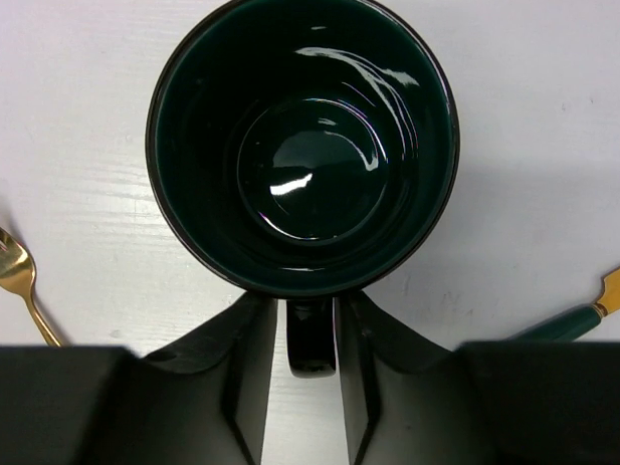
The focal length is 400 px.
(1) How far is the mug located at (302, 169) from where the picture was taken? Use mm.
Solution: Approximately 165 millimeters.
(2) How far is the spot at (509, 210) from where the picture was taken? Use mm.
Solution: Approximately 194 millimeters.
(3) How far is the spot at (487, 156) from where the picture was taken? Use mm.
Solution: Approximately 193 millimeters.
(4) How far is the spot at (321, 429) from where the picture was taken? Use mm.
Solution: Approximately 200 millimeters.
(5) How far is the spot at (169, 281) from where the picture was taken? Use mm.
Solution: Approximately 200 millimeters.
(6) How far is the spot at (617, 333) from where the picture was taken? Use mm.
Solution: Approximately 194 millimeters.
